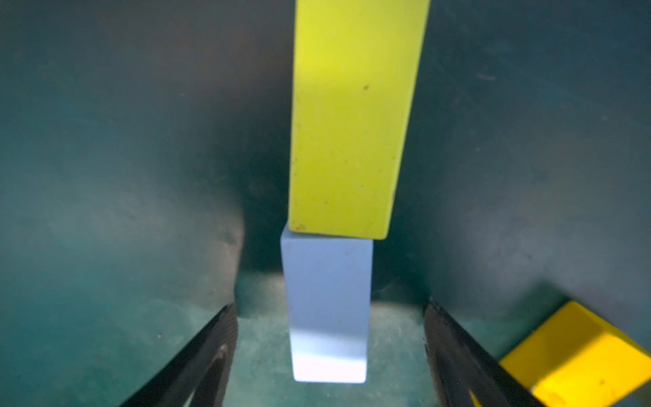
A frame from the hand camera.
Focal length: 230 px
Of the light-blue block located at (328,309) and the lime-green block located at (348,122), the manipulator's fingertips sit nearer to the light-blue block.
